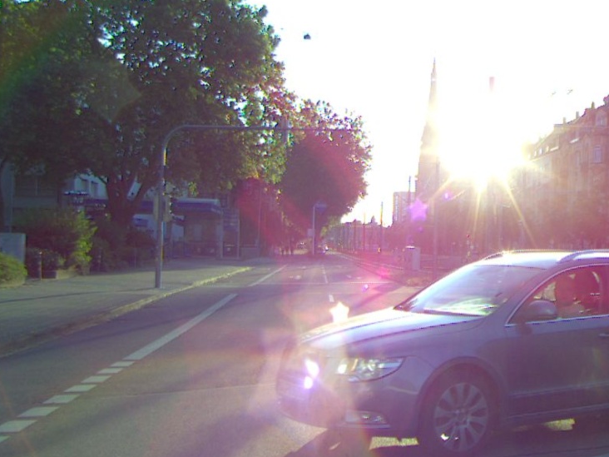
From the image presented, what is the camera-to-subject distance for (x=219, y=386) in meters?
8.96

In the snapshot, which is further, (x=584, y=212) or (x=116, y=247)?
(x=584, y=212)

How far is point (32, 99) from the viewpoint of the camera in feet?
149

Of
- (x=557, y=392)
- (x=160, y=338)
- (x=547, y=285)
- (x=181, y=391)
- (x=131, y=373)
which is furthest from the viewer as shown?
(x=160, y=338)

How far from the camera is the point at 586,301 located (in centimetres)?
613

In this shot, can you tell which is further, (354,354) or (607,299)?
(607,299)

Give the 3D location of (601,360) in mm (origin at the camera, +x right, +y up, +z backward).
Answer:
(2388, -1024, -6329)

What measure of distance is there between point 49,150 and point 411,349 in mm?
46402

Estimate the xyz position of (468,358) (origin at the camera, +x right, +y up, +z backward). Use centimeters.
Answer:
(120, -91, -587)

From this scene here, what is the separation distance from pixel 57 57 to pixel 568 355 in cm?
4673

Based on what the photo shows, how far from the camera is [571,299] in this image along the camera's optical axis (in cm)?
627

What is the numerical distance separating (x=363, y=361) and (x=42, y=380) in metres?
4.91

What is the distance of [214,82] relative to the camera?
180 feet

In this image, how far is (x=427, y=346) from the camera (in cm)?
586

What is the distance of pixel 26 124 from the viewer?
146ft

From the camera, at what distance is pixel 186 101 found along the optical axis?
4710cm

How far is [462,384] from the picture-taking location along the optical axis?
5.79m

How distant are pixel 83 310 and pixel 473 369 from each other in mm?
13243

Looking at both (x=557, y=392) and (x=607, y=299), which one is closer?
(x=557, y=392)

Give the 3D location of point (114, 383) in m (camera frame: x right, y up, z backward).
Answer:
(-2.11, -1.69, -9.53)

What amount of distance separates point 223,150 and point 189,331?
40.6 meters

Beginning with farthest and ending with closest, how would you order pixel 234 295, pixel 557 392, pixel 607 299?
pixel 234 295 → pixel 607 299 → pixel 557 392

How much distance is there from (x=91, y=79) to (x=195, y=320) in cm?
3165
